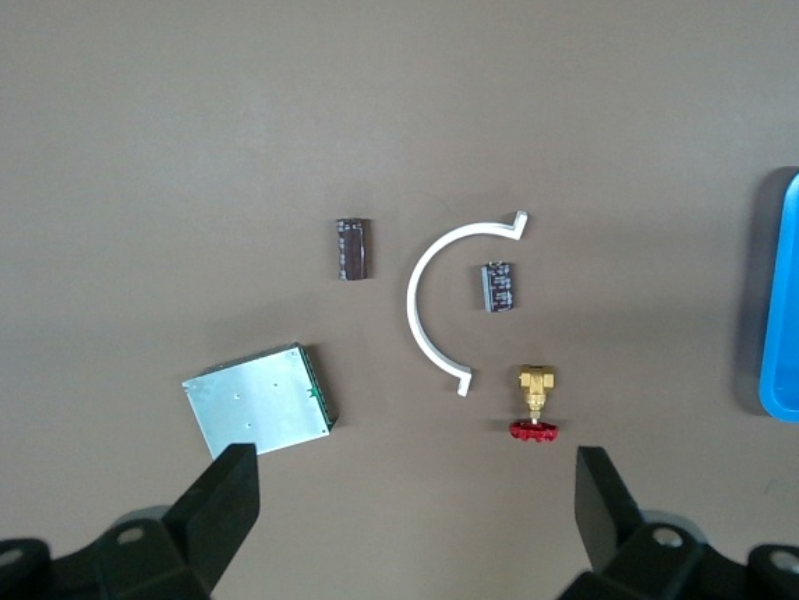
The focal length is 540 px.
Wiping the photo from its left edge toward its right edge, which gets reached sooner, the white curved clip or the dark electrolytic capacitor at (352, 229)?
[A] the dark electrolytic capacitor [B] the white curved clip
A
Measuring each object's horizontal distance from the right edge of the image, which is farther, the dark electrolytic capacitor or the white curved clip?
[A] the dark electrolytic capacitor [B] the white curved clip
A
